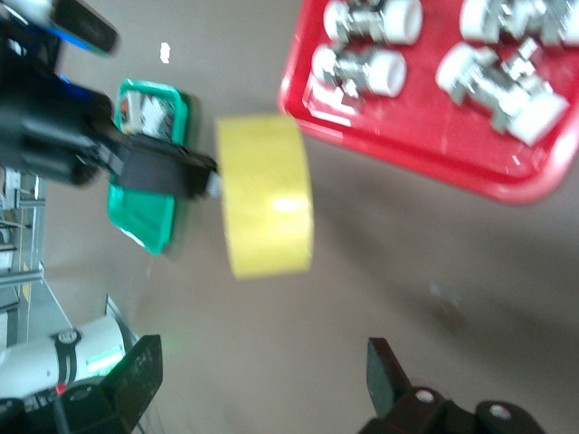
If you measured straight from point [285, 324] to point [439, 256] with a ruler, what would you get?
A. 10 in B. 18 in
A
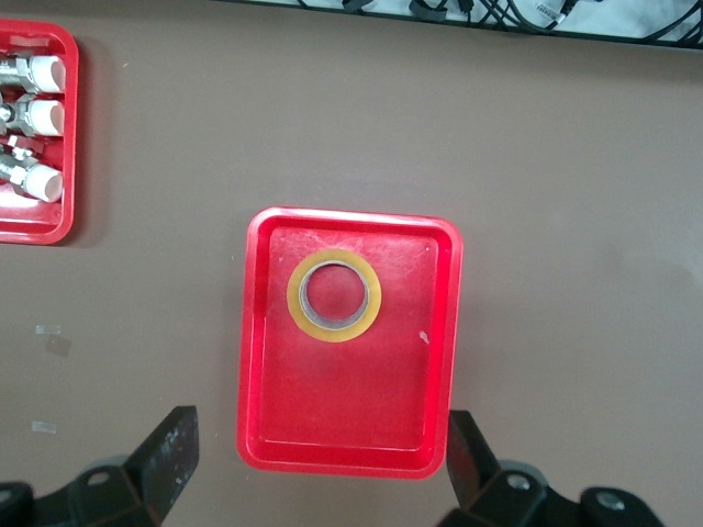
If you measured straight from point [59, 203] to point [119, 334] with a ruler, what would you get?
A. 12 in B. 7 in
B
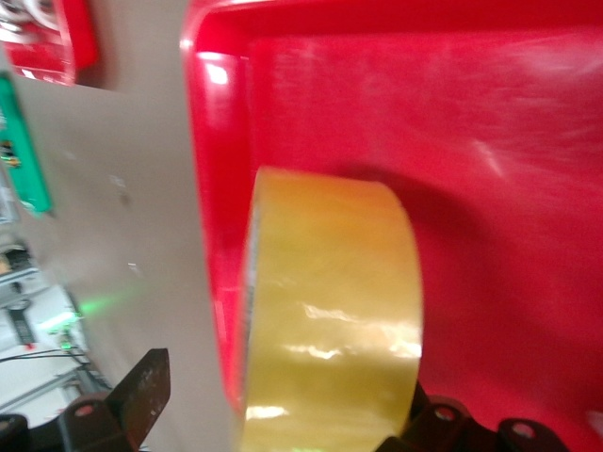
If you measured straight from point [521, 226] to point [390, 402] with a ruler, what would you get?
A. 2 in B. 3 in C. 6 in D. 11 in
B
